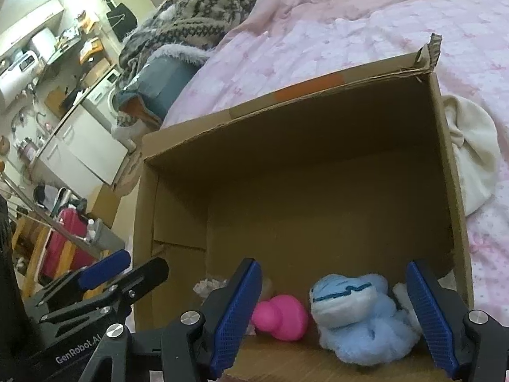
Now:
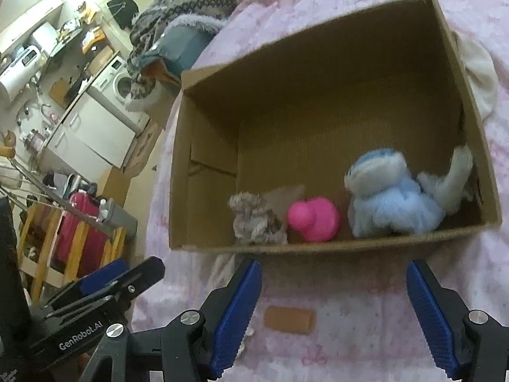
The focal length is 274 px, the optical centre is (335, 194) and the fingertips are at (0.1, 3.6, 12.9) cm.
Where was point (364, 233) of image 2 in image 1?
[330, 351]
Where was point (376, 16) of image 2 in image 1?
[364, 91]
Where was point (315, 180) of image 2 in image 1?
[285, 274]
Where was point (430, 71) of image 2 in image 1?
[422, 151]
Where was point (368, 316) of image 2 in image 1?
out of view
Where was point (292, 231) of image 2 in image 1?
[259, 331]
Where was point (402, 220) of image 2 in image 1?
[366, 360]
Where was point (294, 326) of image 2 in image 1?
out of view
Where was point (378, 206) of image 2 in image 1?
[341, 345]
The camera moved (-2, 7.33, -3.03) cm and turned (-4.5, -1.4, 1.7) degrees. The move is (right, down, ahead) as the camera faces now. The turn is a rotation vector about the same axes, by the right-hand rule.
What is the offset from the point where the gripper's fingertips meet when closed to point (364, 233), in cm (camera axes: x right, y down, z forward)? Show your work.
Same point in image 1: (330, 351)
Lens distortion: too large to triangulate
Depth by eye: about 22.8 cm
Right of the camera = (x - centre x) * depth / focal length = (364 - 335) * 22.8 / 274 = 2.4 cm
Down from the camera = (y - centre y) * depth / focal length = (233 - 194) * 22.8 / 274 = 3.2 cm
From the fingertips = (right, down, depth) - fingertips = (2.4, 3.2, 22.8) - (0.1, 3.6, 12.9) = (2.3, -0.4, 9.9) cm
Between the fingers? no
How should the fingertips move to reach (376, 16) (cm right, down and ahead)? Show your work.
Same point in image 1: (364, 91)
Lens distortion: too large to triangulate
Depth by eye: about 19.2 cm
Right of the camera: about 3.4 cm
Down from the camera: about -14.8 cm
From the fingertips = (right, down, depth) - fingertips = (3.4, -14.8, 19.2) - (0.1, 3.6, 12.9) = (3.3, -18.4, 6.3) cm
Between the fingers? no
